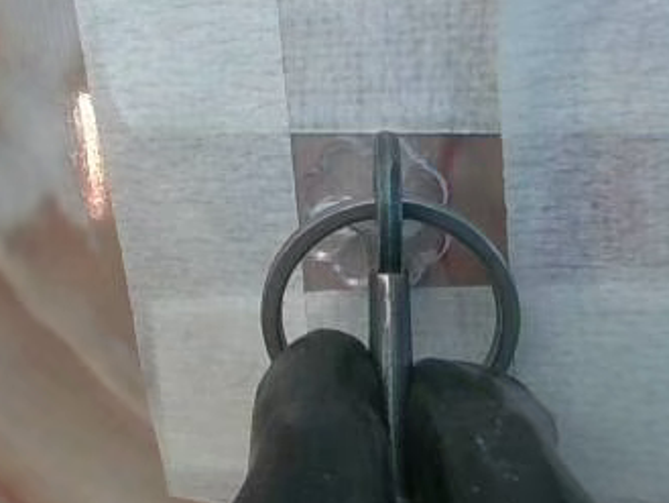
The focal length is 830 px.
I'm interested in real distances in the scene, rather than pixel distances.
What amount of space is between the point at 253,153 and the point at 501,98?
0.124 feet

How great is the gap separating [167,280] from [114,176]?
0.062 feet

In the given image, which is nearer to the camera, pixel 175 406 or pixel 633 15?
pixel 633 15

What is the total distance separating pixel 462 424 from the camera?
0.265 feet

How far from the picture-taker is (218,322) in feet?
0.454

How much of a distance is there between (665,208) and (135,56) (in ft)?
0.260

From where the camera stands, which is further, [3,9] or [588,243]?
[3,9]

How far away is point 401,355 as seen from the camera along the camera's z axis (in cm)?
10.6

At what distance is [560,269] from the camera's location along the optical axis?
0.114 meters

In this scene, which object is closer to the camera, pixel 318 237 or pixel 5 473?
pixel 318 237

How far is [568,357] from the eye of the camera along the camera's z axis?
11.7 centimetres

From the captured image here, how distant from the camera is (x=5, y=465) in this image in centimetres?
17.4

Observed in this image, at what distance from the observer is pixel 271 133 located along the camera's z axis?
0.124m

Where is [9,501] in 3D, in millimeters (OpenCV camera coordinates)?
(-72, 56, 178)

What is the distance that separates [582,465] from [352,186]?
54mm

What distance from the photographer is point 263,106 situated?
0.123m

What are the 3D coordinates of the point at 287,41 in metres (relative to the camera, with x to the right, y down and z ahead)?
(-0.007, -0.029, 0.118)
